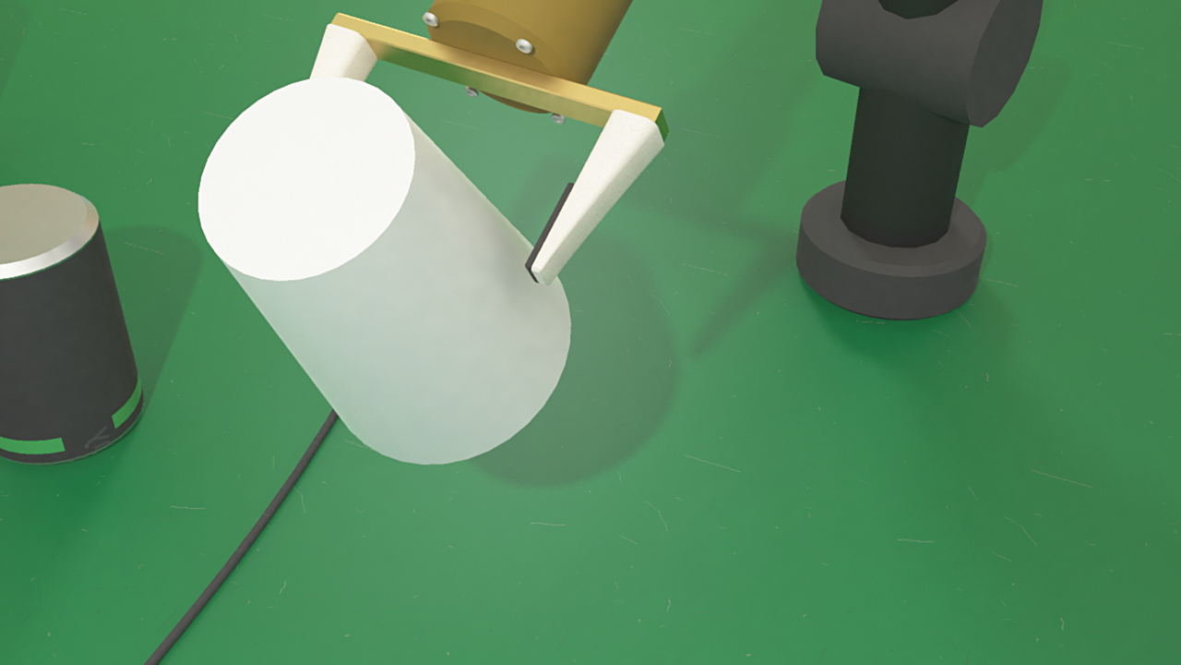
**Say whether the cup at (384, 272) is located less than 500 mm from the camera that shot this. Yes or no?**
Yes

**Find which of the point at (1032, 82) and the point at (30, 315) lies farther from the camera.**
point at (1032, 82)

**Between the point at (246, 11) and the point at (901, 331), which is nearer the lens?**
point at (901, 331)

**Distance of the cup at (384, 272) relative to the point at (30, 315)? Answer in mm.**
275

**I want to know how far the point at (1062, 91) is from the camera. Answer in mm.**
917

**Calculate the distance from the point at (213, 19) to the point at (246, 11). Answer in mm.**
27

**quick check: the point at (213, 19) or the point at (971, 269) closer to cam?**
point at (971, 269)

